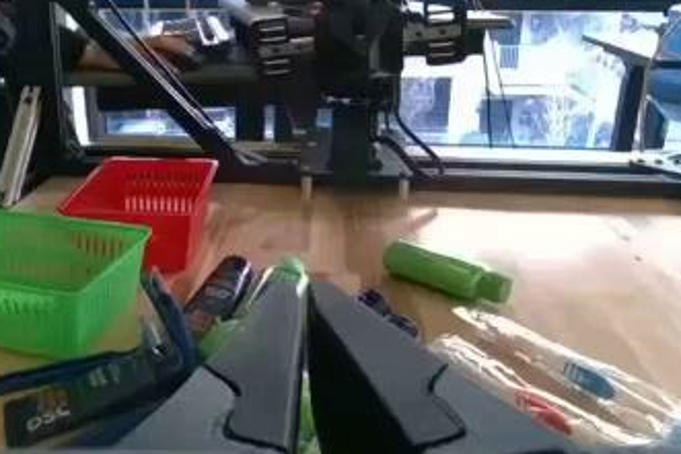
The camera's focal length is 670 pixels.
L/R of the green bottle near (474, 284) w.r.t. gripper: right
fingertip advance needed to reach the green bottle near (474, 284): 34.5 cm
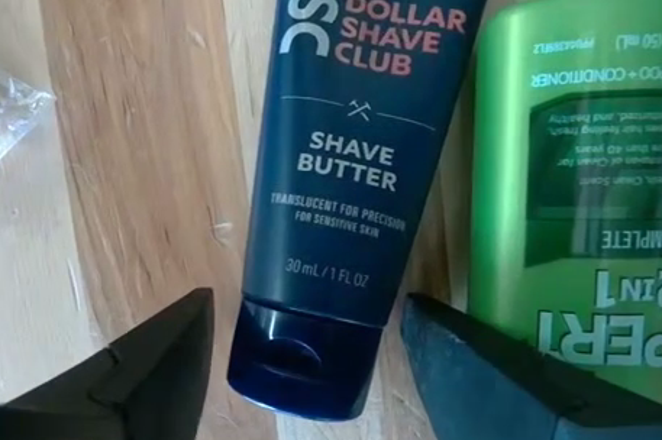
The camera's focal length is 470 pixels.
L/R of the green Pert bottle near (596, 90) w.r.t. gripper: right
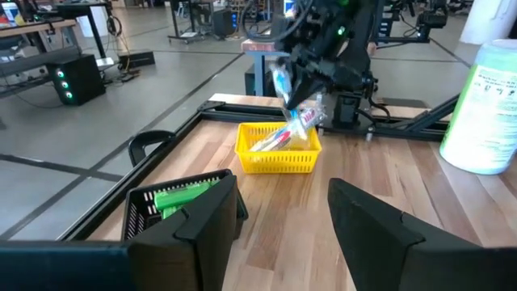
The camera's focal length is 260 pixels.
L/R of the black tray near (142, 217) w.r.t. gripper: left
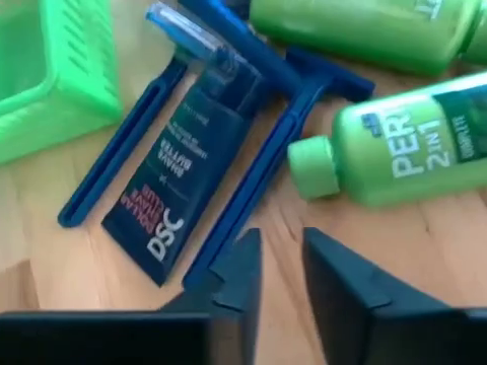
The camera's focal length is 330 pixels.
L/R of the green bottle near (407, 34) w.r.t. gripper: right
